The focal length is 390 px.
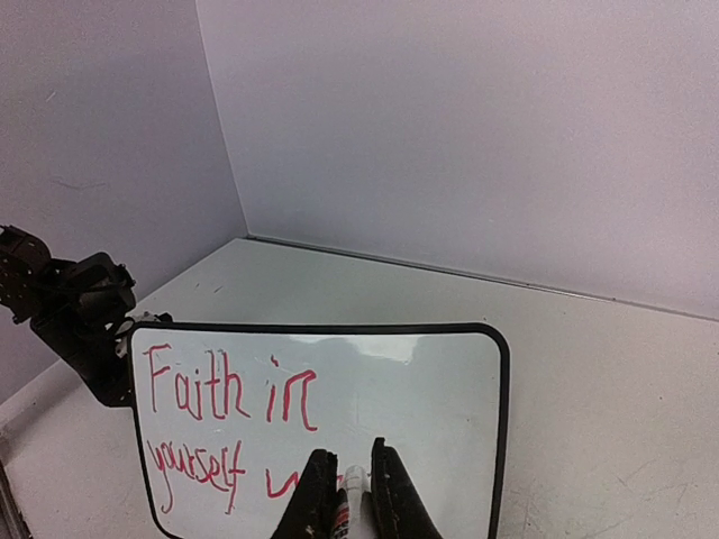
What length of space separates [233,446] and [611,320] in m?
0.513

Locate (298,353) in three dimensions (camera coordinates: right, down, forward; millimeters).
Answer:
(-33, 50, 238)

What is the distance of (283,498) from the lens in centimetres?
24.5

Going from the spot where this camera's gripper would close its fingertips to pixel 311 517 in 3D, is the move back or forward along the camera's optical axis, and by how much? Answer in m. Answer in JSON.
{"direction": "back", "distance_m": 0.031}

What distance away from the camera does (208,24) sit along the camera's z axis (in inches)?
27.49

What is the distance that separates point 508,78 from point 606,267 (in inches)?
12.76

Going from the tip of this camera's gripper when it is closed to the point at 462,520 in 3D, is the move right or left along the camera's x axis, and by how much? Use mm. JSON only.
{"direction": "right", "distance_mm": 71}

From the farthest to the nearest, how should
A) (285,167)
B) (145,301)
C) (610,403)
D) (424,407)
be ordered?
1. (285,167)
2. (145,301)
3. (610,403)
4. (424,407)

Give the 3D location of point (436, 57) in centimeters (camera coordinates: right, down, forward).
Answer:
(12.8, -32.4, 51.1)

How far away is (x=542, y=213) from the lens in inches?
21.40

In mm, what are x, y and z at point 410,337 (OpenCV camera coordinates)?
(35, 37, 221)

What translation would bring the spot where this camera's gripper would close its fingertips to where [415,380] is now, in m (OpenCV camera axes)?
(0.036, 0.012, 0.127)

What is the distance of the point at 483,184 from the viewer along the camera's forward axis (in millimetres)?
577

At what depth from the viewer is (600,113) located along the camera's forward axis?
1.378ft

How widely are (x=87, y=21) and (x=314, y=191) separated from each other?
1.935 feet

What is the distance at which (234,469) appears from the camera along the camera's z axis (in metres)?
0.254

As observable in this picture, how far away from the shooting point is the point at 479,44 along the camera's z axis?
46.5 cm

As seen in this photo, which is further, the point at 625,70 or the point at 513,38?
the point at 513,38

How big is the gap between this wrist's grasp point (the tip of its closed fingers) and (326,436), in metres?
0.152

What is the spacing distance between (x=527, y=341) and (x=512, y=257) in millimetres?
182

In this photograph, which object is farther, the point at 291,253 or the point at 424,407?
the point at 291,253

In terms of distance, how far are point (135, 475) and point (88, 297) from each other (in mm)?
217

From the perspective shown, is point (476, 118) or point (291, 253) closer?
point (476, 118)

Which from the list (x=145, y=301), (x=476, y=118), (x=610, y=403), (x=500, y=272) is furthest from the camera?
(x=145, y=301)

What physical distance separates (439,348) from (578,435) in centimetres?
25.8

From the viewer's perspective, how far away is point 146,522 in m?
0.312

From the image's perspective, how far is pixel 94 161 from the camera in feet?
1.998
